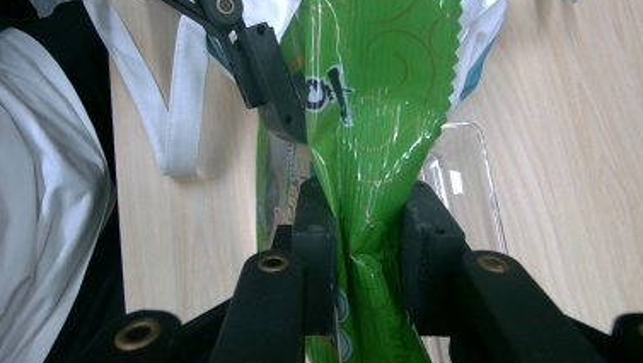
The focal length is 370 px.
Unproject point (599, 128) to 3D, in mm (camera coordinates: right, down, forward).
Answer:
(255, -49, 332)

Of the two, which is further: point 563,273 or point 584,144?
point 584,144

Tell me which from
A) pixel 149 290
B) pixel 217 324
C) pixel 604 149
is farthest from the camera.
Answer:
pixel 604 149

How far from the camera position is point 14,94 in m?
0.350

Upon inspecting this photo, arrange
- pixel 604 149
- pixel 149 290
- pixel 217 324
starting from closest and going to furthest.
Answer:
pixel 217 324
pixel 149 290
pixel 604 149

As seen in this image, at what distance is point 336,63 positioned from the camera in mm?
84

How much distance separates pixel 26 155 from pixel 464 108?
1.295ft

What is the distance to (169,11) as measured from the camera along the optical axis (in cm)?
34.9

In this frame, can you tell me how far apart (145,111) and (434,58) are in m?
0.303

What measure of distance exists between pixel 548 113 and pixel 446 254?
32.4 cm

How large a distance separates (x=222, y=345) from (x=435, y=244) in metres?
0.046

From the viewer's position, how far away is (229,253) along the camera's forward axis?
30.9 centimetres

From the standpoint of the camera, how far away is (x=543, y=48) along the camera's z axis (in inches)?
13.59

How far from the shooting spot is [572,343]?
0.052 m

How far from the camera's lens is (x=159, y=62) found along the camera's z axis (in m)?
0.340

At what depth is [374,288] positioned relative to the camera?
0.277 feet

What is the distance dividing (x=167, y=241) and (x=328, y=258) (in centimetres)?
26.8

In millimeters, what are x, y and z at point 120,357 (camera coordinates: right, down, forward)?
(-29, 26, 54)

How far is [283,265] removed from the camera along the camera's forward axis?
7.2cm

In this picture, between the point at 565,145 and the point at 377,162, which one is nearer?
the point at 377,162

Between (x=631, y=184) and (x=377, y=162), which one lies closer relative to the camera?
(x=377, y=162)

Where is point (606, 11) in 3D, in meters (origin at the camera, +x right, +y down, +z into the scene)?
(0.278, -0.166, 0.353)

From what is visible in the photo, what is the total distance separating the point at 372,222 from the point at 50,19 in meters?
0.513
